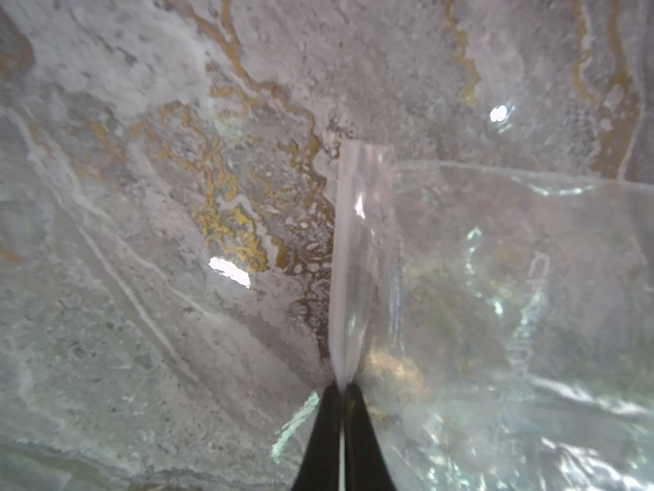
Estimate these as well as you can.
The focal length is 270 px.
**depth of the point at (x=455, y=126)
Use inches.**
2.9

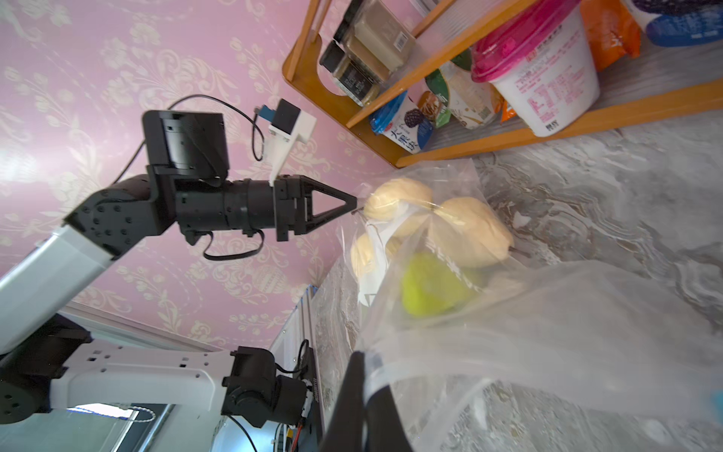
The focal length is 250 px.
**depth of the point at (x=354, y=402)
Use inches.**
2.7

